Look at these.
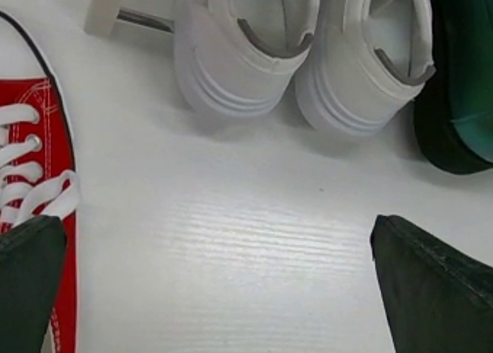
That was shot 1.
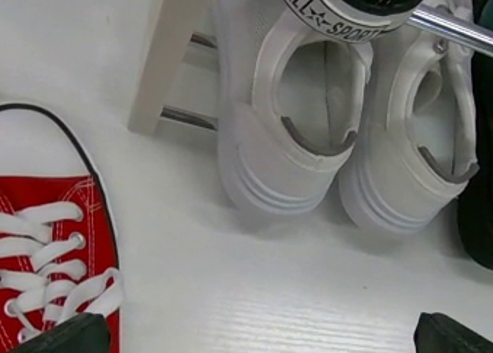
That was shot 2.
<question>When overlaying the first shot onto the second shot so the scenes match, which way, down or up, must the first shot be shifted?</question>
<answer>down</answer>
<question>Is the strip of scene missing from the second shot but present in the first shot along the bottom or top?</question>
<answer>bottom</answer>
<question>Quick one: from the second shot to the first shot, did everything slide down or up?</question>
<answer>up</answer>
